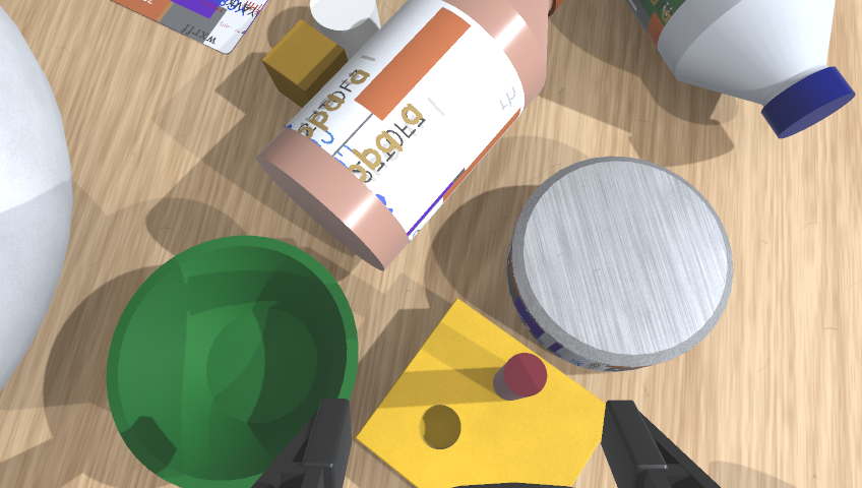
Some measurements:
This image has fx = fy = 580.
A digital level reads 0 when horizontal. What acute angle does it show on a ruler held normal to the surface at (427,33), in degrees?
82 degrees.

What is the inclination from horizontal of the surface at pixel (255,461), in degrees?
61 degrees.

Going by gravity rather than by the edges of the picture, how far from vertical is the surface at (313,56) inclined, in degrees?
90 degrees.

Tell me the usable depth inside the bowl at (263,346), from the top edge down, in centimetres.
3 centimeters.

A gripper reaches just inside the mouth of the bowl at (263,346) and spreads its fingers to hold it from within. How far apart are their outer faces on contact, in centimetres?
8 centimeters.

